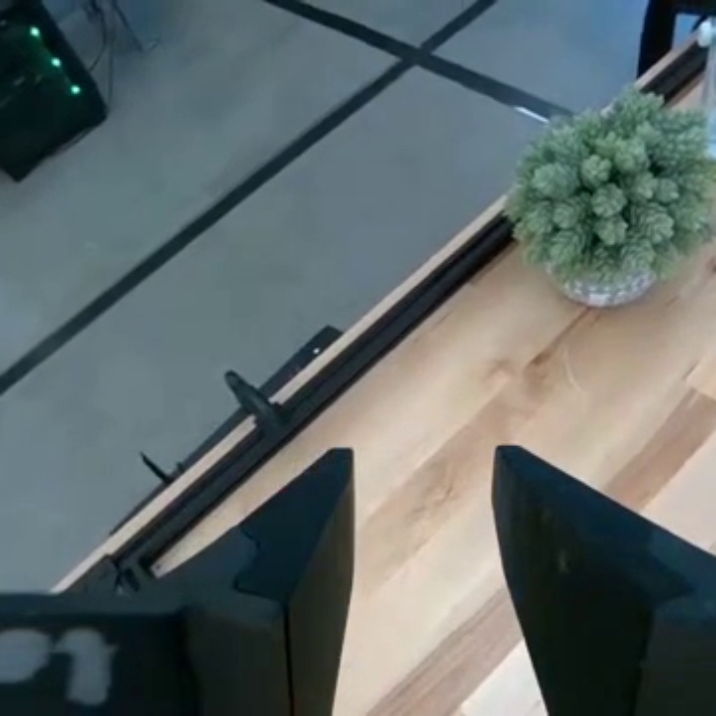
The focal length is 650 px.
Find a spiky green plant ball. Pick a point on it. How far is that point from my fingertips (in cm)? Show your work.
Where the fingertips would meet: pixel (429, 477), depth ~ 11.0 cm
Spiky green plant ball: pixel (611, 199), depth ~ 40.7 cm
Ahead = object depth - fingertip depth = 40.7 - 11.0 = 29.7 cm
Right of the fingertips ~ 14.3 cm
Down from the fingertips ~ -12.3 cm
Straight-line distance = sqrt(ahead**2 + right**2 + down**2) = sqrt(29.7**2 + 14.3**2 + (-12.3)**2) = 35.2 cm
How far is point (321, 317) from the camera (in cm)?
167.2
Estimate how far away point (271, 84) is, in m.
2.320
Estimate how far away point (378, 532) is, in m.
0.458
